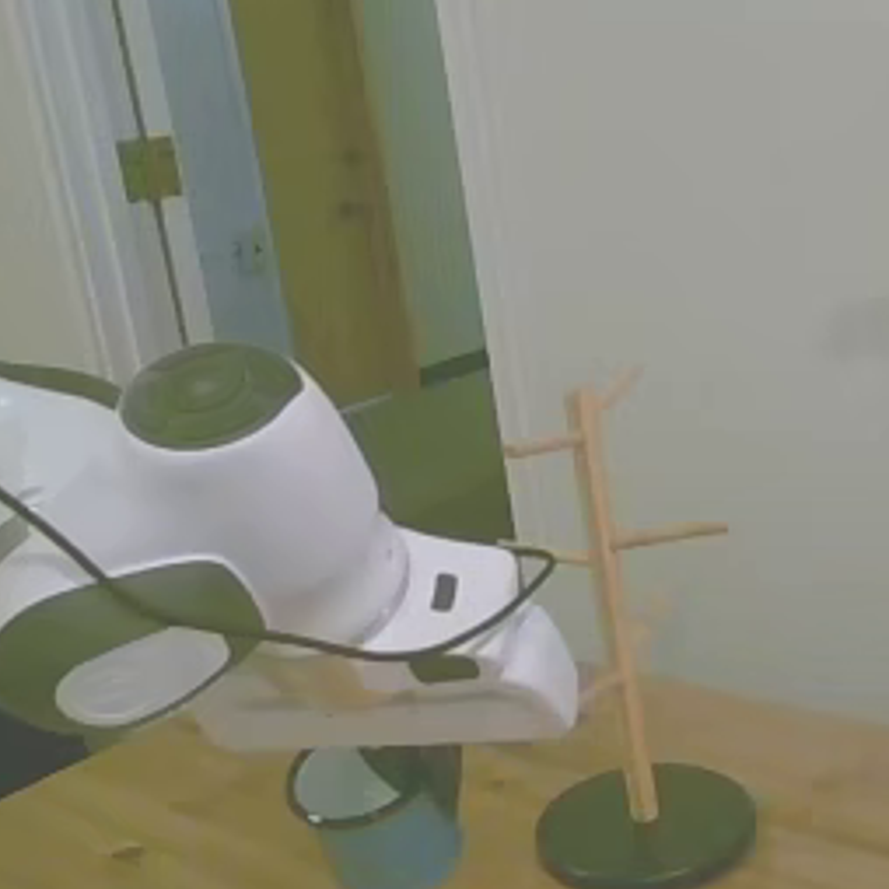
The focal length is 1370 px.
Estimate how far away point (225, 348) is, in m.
0.572
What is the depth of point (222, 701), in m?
0.700
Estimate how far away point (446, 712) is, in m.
0.691
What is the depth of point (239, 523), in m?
0.553
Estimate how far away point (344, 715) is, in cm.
70.1
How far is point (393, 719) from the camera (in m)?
0.700
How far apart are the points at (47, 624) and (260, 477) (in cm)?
10.0
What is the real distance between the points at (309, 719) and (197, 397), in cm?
22.4
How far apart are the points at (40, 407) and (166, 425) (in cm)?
11.6
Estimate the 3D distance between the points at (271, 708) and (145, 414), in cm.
21.7
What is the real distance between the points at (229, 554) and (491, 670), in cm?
14.0
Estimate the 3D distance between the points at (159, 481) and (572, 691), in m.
0.253
